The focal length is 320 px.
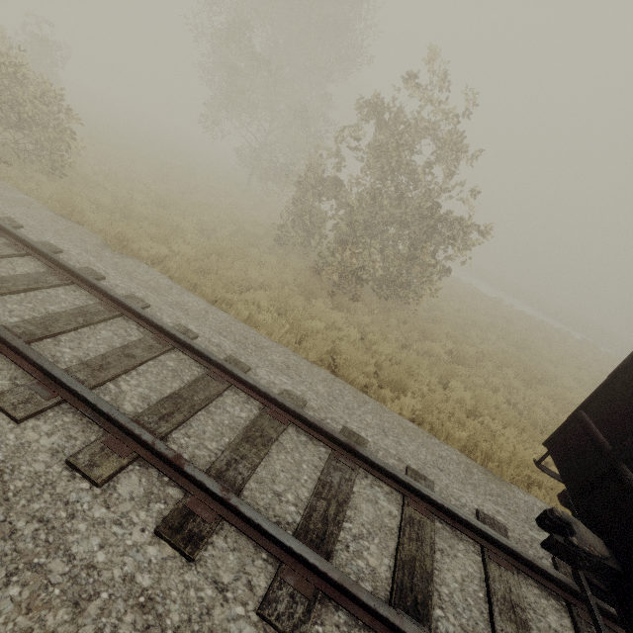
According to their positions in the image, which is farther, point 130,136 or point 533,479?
point 130,136

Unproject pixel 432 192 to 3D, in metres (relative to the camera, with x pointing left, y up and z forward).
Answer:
(-3.86, 4.13, 10.52)

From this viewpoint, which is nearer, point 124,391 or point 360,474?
point 124,391

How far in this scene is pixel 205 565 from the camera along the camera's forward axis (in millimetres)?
2600

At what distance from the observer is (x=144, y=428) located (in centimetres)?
336

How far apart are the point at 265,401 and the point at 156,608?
236cm

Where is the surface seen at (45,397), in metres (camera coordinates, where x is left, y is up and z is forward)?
(2.75, -0.82, 3.22)

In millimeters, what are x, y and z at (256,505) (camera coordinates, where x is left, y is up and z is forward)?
(602, -1906, 3186)

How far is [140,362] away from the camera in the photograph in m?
4.16

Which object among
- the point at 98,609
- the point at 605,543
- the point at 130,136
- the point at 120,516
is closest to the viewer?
the point at 98,609

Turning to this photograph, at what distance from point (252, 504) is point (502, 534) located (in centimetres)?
330

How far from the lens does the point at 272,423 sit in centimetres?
414

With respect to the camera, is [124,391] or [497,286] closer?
[124,391]

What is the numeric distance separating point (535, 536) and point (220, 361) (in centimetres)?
503

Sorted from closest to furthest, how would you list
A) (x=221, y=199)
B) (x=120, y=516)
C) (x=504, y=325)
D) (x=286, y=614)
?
(x=286, y=614)
(x=120, y=516)
(x=221, y=199)
(x=504, y=325)

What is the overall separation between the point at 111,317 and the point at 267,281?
16.2 feet

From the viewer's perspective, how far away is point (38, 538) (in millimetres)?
2402

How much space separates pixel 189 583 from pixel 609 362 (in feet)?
89.4

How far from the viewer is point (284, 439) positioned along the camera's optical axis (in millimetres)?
4066

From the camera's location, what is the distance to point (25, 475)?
265 cm

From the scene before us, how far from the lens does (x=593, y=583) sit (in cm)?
354

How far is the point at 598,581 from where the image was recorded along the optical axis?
352cm

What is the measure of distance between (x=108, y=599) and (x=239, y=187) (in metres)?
23.3
